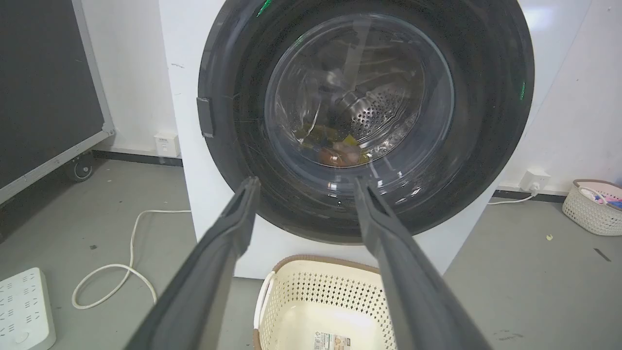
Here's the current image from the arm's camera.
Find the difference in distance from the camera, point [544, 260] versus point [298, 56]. ~42.1 cm
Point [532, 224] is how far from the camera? ~95.3 cm
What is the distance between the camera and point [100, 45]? ~85.4 cm
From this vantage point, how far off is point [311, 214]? ~45.7 cm
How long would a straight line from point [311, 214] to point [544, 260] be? ~92.3 cm
